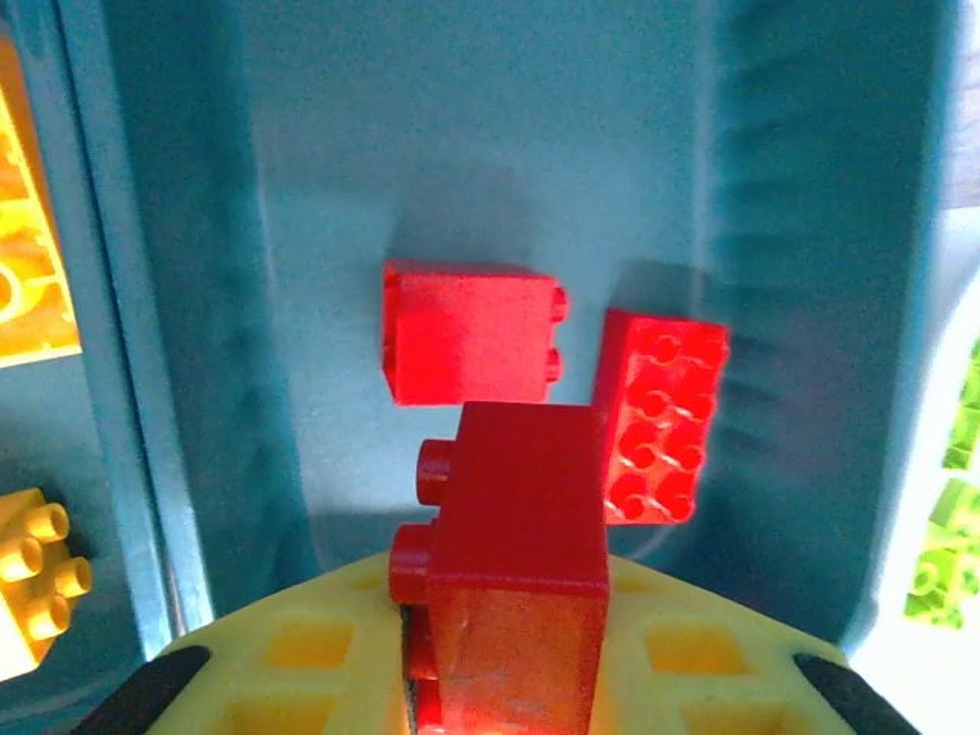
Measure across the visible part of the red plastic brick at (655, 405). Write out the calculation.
Physical size ≈ 6.2 cm
Edges: (636, 522), (669, 320)
Size in pixels = √((669 - 636)² + (522 - 320)²) = 205 px
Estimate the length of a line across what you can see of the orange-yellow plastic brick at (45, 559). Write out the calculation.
Physical size ≈ 3.5 cm
Edges: (45, 501), (45, 654)
Size in pixels = 654 - 501 = 153 px
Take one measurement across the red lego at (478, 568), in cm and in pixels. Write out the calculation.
Physical size ≈ 2.5 cm
Edges: (391, 568), (607, 568)
Size in pixels = 607 - 391 = 216 px
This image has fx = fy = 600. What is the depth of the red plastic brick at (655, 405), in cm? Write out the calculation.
Distance from the camera = focal length × physical size / size in pixels = 600 × 6.2 / 205 = 18.1 cm
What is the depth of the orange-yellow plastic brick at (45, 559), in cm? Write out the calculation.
Distance from the camera = focal length × physical size / size in pixels = 600 × 3.5 / 153 = 13.7 cm
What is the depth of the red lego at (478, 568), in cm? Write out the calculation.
Distance from the camera = focal length × physical size / size in pixels = 600 × 2.5 / 216 = 6.9 cm
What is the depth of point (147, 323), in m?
0.10
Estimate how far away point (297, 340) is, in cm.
16.2
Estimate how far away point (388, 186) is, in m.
0.16
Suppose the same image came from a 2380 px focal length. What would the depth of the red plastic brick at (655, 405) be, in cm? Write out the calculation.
Distance from the camera = focal length × physical size / size in pixels = 2380 × 6.2 / 205 = 72.0 cm
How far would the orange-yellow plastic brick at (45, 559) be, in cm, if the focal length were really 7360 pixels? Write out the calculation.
Distance from the camera = focal length × physical size / size in pixels = 7360 × 3.5 / 153 = 168.4 cm
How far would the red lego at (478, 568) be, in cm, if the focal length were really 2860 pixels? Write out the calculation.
Distance from the camera = focal length × physical size / size in pixels = 2860 × 2.5 / 216 = 33.1 cm
